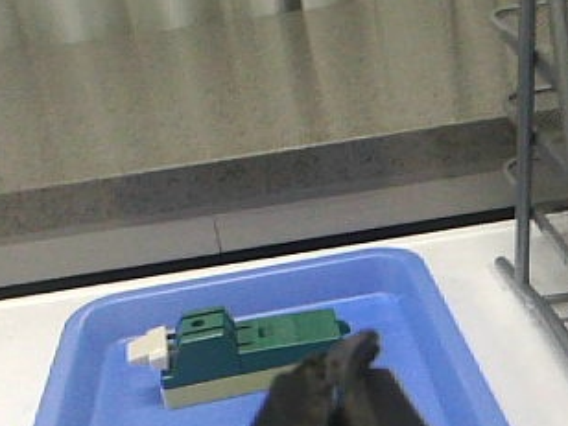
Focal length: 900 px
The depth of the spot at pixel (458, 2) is 1.176 meters.
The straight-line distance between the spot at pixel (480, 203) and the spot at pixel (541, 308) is 0.192 meters.
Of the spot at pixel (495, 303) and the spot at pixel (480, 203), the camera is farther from the spot at pixel (480, 203).
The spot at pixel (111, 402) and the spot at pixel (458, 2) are 0.779 meters apart.
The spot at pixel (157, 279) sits 0.765 meters from the camera.
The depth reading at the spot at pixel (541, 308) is 0.589 meters.
